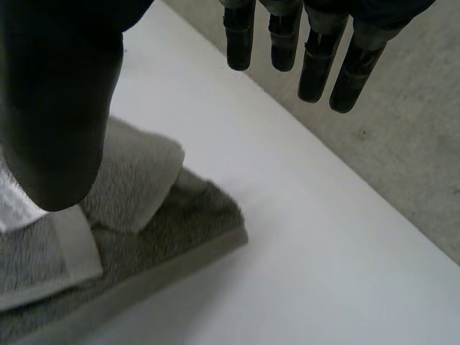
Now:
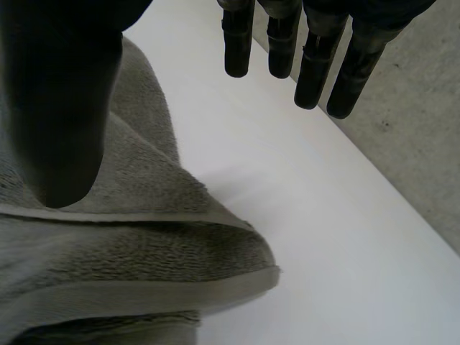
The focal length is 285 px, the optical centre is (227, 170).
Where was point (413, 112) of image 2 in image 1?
[388, 119]
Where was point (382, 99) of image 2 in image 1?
[357, 109]
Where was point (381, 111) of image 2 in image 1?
[357, 121]
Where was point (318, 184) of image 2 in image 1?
[305, 200]
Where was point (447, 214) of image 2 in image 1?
[430, 215]
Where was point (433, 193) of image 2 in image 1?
[415, 196]
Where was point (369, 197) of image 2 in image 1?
[355, 207]
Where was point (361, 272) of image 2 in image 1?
[357, 287]
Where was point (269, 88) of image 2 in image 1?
[247, 107]
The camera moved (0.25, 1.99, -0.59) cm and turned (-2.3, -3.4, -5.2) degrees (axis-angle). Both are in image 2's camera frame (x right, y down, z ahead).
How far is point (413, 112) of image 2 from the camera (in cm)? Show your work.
In image 1: (388, 119)
Lens distortion: small
Without the rotation = (388, 119) rotated by (2.3, 3.4, 5.2) degrees = (417, 121)
Parallax in y = 121 - 112 = 9 px, too small to triangulate
Estimated depth ≈ 55.7 cm
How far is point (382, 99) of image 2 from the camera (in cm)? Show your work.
In image 1: (357, 109)
Lens distortion: small
Without the rotation = (357, 109) rotated by (2.3, 3.4, 5.2) degrees = (385, 108)
Parallax in y = 108 - 99 = 9 px, too small to triangulate
Estimated depth ≈ 58.9 cm
